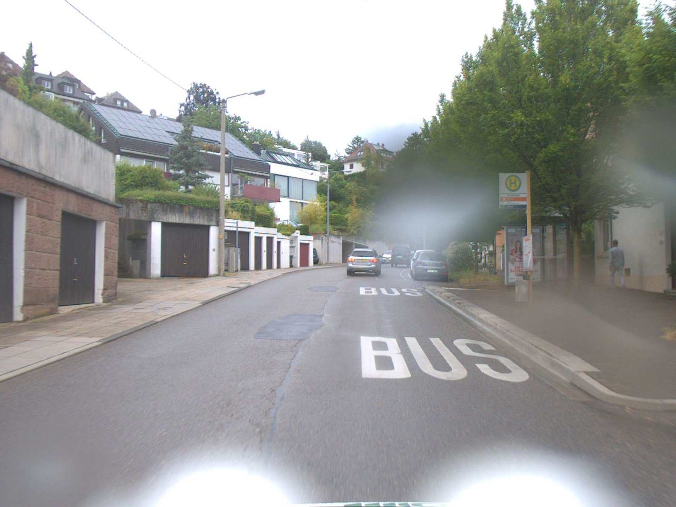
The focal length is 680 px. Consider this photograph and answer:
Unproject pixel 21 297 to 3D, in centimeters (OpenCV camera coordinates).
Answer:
(-621, 83, 1364)

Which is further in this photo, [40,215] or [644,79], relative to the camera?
[40,215]

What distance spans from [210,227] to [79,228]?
610 inches

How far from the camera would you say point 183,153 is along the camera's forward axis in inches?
2158

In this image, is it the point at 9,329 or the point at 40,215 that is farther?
the point at 40,215

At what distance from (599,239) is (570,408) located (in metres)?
21.5

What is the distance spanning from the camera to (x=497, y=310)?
15712 mm

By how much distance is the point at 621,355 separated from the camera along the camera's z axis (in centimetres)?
913

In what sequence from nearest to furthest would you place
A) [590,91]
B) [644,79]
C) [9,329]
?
[644,79] < [9,329] < [590,91]

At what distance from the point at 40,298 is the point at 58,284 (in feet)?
2.94

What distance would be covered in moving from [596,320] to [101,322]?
33.0 ft

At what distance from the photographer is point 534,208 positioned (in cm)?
1941

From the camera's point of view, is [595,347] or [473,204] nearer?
[595,347]

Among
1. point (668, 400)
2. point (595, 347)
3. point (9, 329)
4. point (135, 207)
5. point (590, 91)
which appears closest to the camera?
point (668, 400)

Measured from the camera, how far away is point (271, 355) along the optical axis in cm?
980

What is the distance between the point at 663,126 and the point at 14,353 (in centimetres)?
1014

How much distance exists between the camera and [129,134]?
5694 centimetres

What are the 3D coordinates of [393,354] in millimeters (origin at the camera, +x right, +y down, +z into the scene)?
(812, 1414, 10029)

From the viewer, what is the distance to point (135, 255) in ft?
102

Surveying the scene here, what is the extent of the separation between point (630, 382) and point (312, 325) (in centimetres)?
695

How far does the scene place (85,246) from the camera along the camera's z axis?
17.1 meters

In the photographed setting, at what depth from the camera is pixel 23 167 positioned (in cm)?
1377

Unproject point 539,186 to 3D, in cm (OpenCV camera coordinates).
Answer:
(574, -183, 1924)
